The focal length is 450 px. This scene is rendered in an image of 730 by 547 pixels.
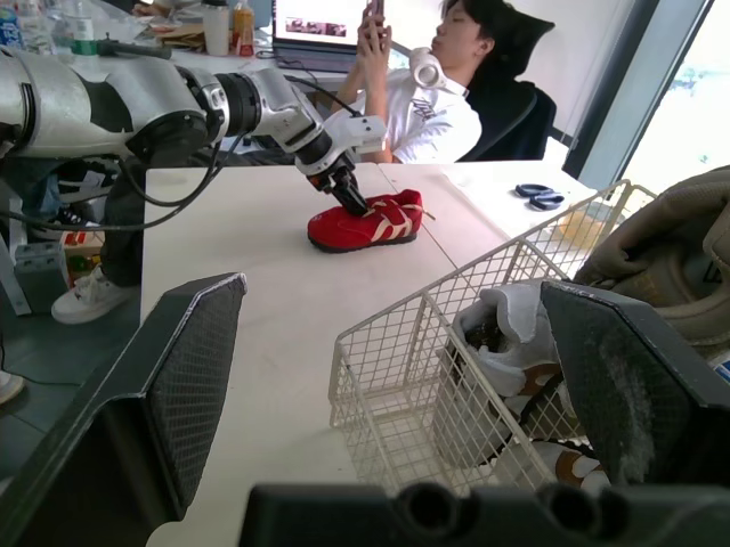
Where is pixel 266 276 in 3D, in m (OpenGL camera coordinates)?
(-0.124, -0.002, -0.538)

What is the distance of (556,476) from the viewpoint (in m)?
0.243

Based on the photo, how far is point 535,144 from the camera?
111.4 cm

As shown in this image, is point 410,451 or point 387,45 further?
point 387,45

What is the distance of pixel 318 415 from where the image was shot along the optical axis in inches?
15.55

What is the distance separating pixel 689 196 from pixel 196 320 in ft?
0.776

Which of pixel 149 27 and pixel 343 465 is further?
pixel 149 27

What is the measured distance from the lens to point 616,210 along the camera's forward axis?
0.343 m

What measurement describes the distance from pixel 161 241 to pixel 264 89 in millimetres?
248

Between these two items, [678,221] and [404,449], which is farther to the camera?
[404,449]

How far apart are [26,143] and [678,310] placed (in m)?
0.414

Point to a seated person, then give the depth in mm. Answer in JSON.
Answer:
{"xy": [439, 128], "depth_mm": 1156}

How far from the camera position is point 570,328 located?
3.54 inches

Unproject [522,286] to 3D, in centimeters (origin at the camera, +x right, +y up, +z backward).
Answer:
(9.3, -0.7, -26.9)

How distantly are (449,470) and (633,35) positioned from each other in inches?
42.81

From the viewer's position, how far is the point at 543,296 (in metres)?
0.106

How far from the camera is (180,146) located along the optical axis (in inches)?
14.88

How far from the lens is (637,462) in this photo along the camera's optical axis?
0.223 ft
